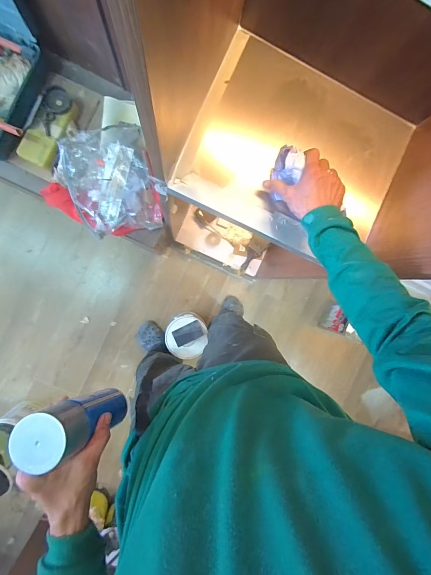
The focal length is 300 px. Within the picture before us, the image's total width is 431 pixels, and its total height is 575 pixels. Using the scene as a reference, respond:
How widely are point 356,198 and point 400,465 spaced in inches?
20.56

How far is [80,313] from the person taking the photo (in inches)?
54.75

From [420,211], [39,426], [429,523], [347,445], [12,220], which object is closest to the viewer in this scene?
[429,523]

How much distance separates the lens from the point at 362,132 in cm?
58.9

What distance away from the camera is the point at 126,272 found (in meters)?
1.392

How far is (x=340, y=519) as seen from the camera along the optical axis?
199 millimetres

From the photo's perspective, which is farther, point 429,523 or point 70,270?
point 70,270

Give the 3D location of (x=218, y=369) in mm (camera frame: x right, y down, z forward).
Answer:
(5, 136, 490)

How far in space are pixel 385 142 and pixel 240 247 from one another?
2.695 ft

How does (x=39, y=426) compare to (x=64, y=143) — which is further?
(x=64, y=143)

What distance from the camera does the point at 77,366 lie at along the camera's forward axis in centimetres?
140.3

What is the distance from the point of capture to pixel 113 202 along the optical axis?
913 millimetres

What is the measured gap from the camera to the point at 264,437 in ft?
1.052

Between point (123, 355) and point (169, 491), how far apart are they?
121.9cm

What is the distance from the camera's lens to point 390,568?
0.535 feet

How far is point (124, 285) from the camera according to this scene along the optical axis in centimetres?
139.1

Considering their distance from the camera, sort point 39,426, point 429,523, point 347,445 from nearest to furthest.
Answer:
point 429,523
point 347,445
point 39,426

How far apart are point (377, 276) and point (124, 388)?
131.2 cm

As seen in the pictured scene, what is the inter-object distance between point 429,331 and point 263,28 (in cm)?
59.7

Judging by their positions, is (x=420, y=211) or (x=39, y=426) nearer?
(x=39, y=426)

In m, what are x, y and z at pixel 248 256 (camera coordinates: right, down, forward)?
(0.155, -0.144, 1.381)

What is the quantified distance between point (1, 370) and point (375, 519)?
165.4 cm

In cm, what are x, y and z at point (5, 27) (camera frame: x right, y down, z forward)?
(-60.3, -74.7, 84.7)
